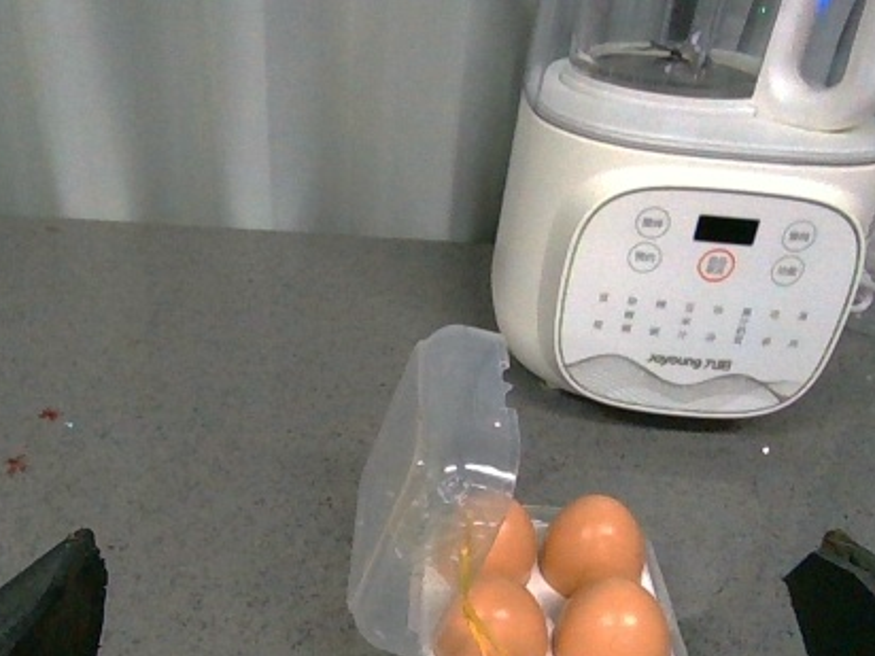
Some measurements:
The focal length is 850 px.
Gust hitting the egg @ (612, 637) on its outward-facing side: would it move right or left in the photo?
Left.

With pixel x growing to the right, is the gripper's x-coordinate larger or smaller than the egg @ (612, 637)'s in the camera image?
Smaller.

